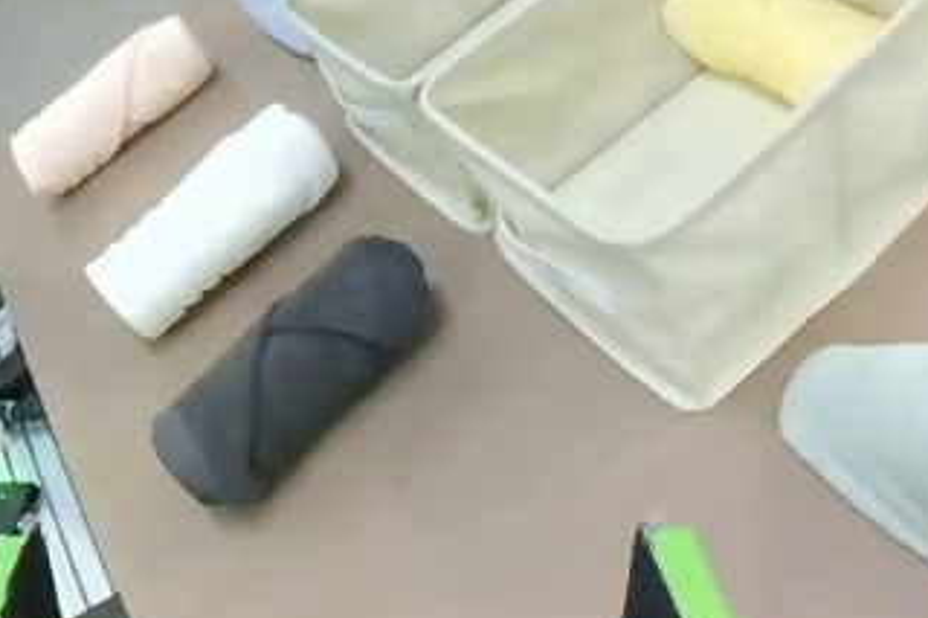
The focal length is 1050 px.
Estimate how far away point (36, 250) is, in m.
1.022
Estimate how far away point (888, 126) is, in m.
0.516
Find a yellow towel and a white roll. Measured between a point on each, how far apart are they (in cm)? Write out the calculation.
Yellow towel: pixel (746, 18), depth ≈ 64.9 cm
White roll: pixel (271, 169), depth ≈ 80.0 cm
Gap across the image ≈ 33.4 cm
Depth gap = 80.0 - 64.9 = 15.1 cm
Total distance = √(gap across the image² + depth gap²) = √(33.4² + 15.1²) = 36.7 cm
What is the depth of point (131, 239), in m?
0.815
